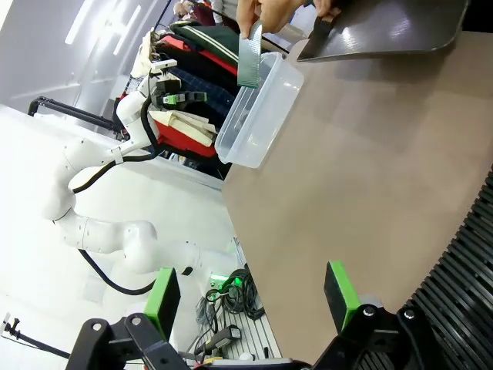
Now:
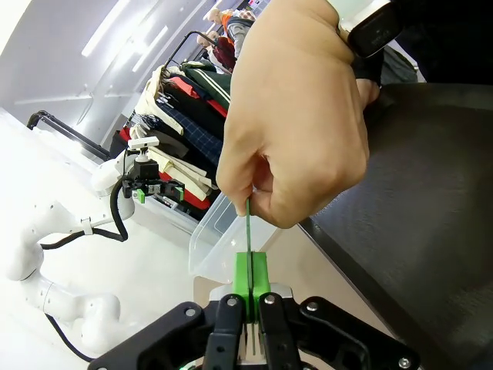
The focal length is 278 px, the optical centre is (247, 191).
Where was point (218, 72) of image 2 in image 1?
[204, 26]
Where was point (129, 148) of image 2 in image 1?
[152, 71]
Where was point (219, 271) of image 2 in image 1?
[249, 152]
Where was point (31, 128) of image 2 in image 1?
[32, 115]
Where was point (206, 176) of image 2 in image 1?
[209, 122]
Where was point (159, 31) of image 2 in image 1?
[134, 10]
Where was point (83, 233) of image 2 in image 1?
[114, 163]
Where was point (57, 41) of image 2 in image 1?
[42, 32]
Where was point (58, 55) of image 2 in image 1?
[44, 46]
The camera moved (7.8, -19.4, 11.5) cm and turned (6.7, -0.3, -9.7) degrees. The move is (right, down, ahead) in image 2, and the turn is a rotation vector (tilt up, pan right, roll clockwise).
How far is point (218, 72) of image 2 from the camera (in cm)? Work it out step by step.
Match in image 1: (204, 26)
Lens distortion: too large to triangulate
Depth by eye ≈ 163.0 cm
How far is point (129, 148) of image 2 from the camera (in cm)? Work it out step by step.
Match in image 1: (152, 71)
Lens distortion: too large to triangulate
Depth by eye ≈ 64.6 cm
